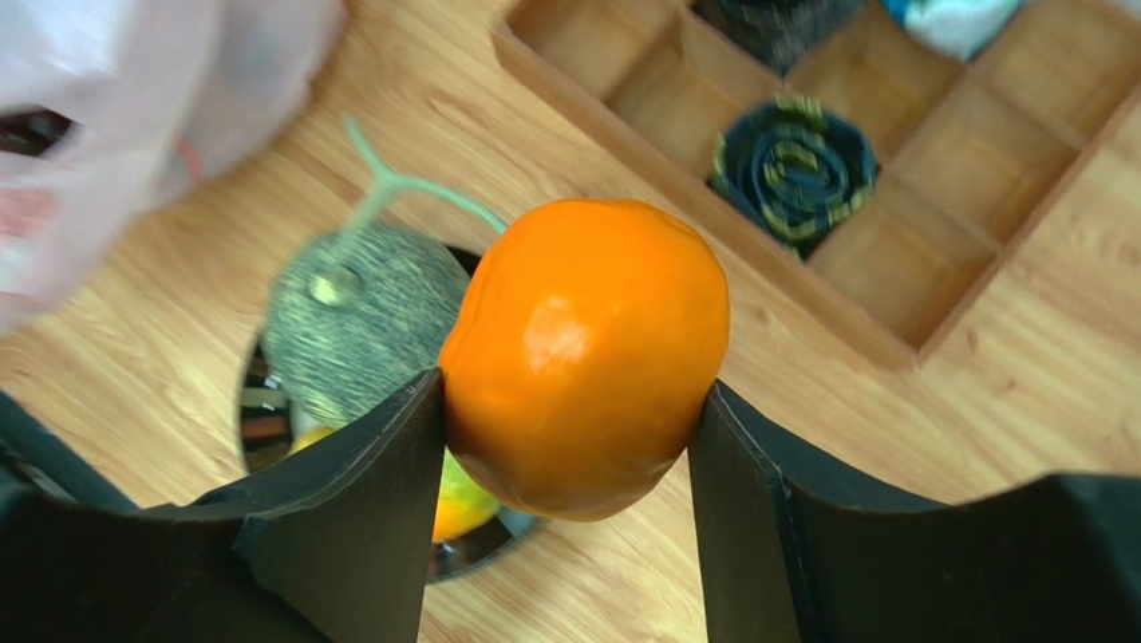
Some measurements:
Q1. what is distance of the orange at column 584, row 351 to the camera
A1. Estimated at 11.6 cm.

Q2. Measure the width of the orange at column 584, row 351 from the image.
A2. Maybe 6.0 cm.

